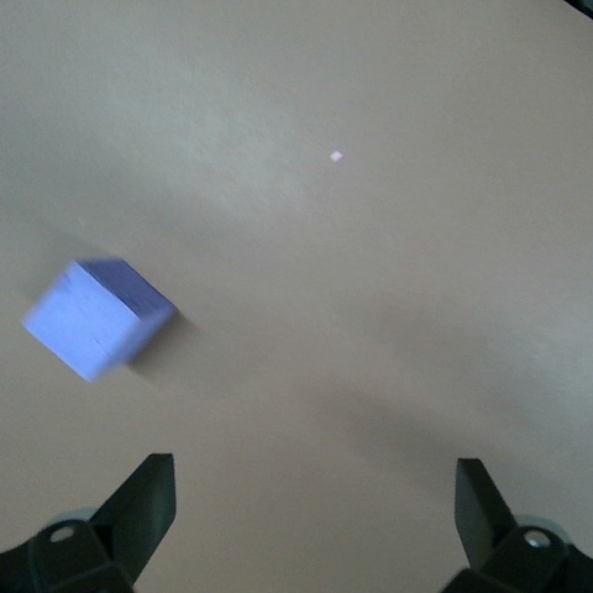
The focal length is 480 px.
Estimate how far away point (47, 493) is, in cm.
40.5
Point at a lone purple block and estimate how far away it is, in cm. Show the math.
Pixel: (98, 318)
Edge pixels: (60, 358), (137, 273)
Size in the image = √((137 - 60)² + (358 - 273)²) = 115 px
Physical size ≈ 8.2 cm
Distance = focal length × physical size / size in the image = 480 × 8.2 / 115 = 34.2 cm
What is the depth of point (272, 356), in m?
0.386
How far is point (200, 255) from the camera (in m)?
0.378
